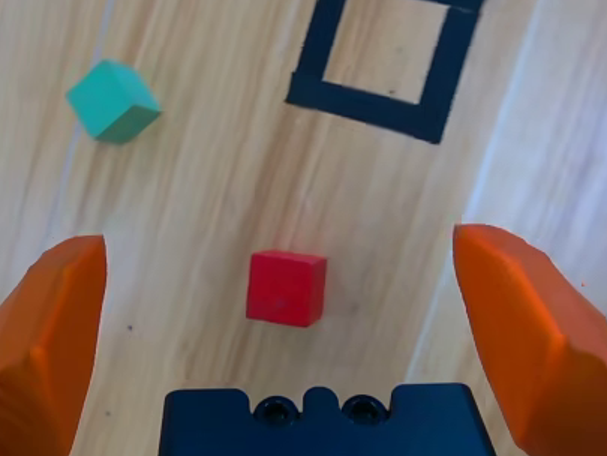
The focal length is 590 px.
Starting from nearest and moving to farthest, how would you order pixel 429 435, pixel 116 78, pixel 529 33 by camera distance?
pixel 429 435
pixel 529 33
pixel 116 78

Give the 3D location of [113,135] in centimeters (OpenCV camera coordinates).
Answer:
(-13.3, -6.4, 40.0)

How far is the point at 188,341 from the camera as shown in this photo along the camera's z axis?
41.6cm

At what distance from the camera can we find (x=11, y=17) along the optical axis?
44.4cm

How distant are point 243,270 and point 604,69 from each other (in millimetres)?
248

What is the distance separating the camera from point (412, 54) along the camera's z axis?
0.37 m

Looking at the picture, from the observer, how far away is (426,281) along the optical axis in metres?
0.38

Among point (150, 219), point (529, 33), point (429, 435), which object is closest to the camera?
point (429, 435)

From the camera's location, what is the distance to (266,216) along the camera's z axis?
39.8 cm

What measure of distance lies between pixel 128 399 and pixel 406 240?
0.23 meters

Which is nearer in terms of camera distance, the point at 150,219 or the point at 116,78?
the point at 116,78

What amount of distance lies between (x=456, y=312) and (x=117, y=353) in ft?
0.79

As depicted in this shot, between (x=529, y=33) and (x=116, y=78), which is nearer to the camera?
(x=529, y=33)

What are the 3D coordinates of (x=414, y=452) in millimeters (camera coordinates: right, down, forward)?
(13, 28, 74)

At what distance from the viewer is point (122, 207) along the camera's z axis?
0.42 meters

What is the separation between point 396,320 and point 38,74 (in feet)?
1.06

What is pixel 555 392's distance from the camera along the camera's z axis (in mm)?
103

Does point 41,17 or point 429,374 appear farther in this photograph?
point 41,17

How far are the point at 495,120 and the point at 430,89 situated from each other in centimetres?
4.2

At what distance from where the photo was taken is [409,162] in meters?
0.37

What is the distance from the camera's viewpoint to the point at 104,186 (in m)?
0.43

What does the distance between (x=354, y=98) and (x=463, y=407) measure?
1.046 ft

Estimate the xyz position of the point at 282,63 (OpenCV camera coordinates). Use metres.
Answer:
(-0.014, -0.109, 0.392)
